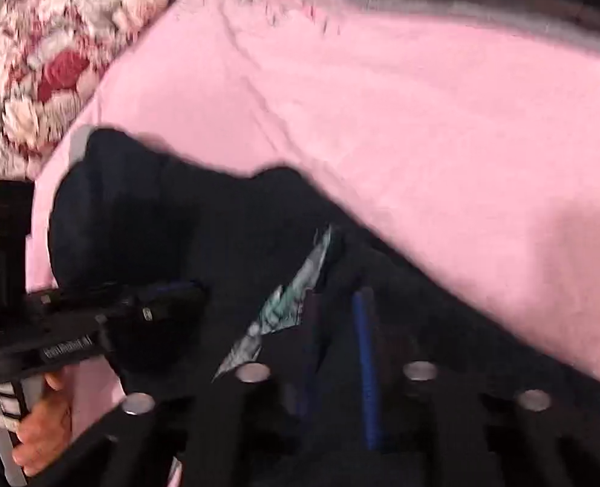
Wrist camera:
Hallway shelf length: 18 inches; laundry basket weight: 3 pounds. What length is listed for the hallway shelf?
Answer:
18 inches
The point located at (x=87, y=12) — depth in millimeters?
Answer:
370 millimetres
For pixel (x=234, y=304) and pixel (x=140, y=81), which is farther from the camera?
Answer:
pixel (x=140, y=81)
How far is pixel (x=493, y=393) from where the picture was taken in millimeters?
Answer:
71 millimetres
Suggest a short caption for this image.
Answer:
Robot grippers over dark clothing
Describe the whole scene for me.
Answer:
A dark piece of fabric, which looks like a garment, lies across a pink cloth surface, with a patch of grey-green pattern showing in its middle. Black gripper parts reach in from the bottom and the left, and part of a hand is visible at the lower left. Floral fabric fills the upper left corner.
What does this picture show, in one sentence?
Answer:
It shows black gripper parts at a dark piece of fabric spread on a pink cloth, with floral material in the corner.
